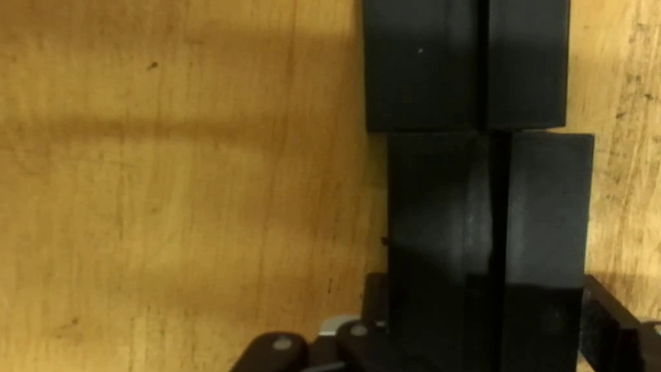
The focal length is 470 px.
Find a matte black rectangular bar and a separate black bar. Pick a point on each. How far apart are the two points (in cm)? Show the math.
Matte black rectangular bar: at (421, 34), depth ≈ 13.9 cm
Separate black bar: at (550, 179), depth ≈ 13.9 cm
Gap across the image ≈ 5.7 cm
Depth gap = 13.9 − 13.9 = 0.0 cm
Total distance = √(gap across the image² + depth gap²) = √(5.7² + 0.0²) = 5.7 cm
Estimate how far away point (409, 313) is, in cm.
14.6
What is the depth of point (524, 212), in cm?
14.1
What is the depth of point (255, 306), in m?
0.167
